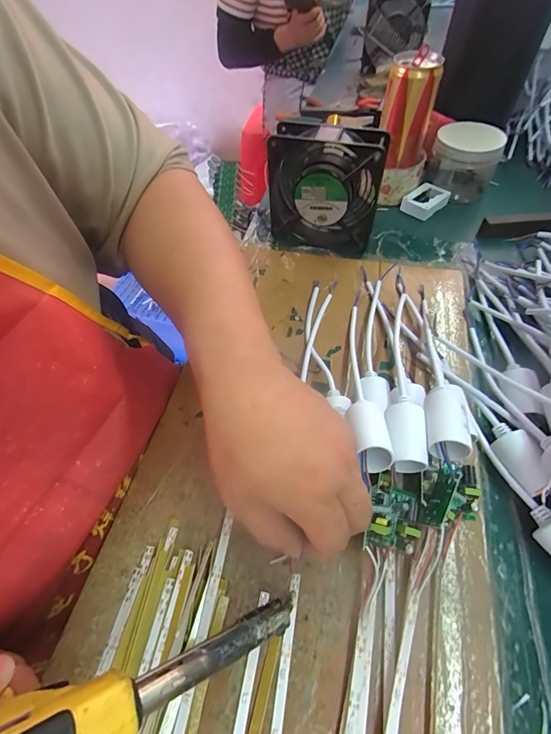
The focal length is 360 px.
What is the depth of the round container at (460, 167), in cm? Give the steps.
Edge pixels: (476, 122), (452, 202)
Real size: about 11.4 cm
Size in the image = sqrt((476 - 452)^2 + (202 - 122)^2) = 84 px
Distance = focal length * real size / size in the image = 360 * 11.4 / 84 = 48.9 cm
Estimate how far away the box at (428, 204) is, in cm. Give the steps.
Edge pixels: (399, 210), (450, 193)
Real size: about 7.3 cm
Size in the image = sqrt((450 - 399)^2 + (210 - 193)^2) = 54 px
Distance = focal length * real size / size in the image = 360 * 7.3 / 54 = 48.7 cm
